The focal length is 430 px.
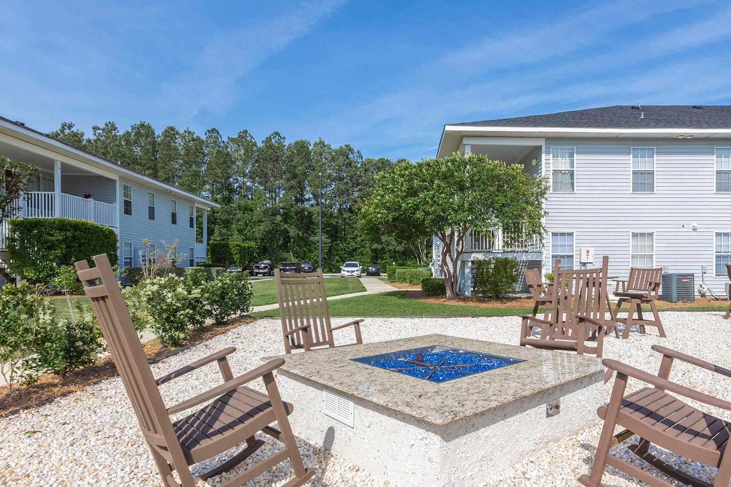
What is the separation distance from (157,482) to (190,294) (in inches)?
175

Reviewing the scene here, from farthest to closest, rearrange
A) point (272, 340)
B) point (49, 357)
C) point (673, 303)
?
point (673, 303)
point (272, 340)
point (49, 357)

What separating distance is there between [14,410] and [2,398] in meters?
0.45

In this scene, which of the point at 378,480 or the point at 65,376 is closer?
the point at 378,480

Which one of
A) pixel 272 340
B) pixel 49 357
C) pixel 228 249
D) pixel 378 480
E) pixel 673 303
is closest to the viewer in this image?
pixel 378 480

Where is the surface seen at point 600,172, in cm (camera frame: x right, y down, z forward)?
(816, -246, 1401)

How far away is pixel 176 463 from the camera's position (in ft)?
6.45

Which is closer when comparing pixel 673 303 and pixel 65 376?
pixel 65 376

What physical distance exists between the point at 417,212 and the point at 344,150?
39.1 metres

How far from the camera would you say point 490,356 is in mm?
3632

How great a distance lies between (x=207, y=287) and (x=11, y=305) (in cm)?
316

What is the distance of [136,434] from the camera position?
11.9 ft

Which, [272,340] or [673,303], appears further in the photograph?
[673,303]

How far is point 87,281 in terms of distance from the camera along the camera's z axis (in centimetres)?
204

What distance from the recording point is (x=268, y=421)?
2.33 m

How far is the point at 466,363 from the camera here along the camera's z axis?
134 inches

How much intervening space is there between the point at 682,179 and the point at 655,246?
2.52m

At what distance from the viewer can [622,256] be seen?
541 inches

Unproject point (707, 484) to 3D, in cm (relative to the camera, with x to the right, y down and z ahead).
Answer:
(197, 139, 214)

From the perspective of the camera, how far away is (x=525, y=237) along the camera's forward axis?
1344 cm

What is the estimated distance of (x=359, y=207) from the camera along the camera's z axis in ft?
55.3

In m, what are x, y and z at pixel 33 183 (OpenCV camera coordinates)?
(-12.03, -2.14, 17.54)

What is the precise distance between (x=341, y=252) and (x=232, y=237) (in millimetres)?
10249
